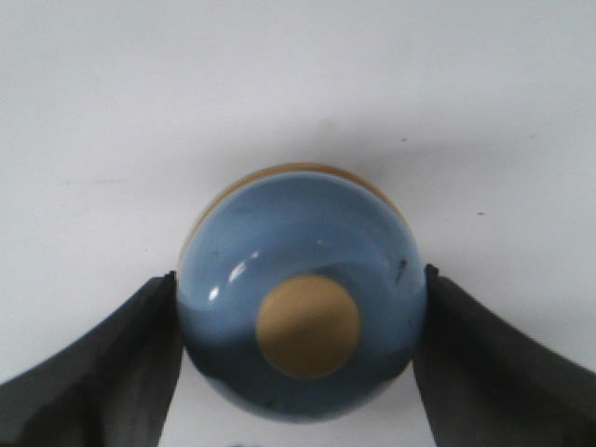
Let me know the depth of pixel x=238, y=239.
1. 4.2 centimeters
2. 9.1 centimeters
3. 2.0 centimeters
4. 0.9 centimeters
2.
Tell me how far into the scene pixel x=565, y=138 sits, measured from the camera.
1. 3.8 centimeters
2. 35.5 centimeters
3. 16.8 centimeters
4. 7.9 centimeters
3.
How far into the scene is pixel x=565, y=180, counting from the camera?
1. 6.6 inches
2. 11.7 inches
1.
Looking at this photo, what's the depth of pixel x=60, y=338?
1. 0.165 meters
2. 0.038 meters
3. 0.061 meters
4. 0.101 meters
1.
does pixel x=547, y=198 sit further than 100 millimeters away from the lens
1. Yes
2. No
1.
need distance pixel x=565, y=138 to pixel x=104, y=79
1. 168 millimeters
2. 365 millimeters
1.
